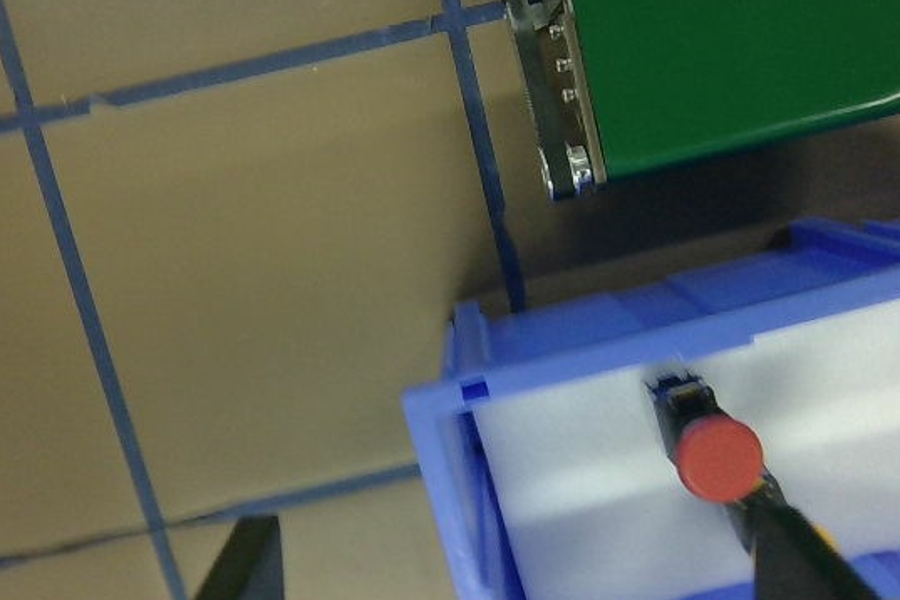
need width of the red-capped button
(in inches) Number only.
=> 1.5
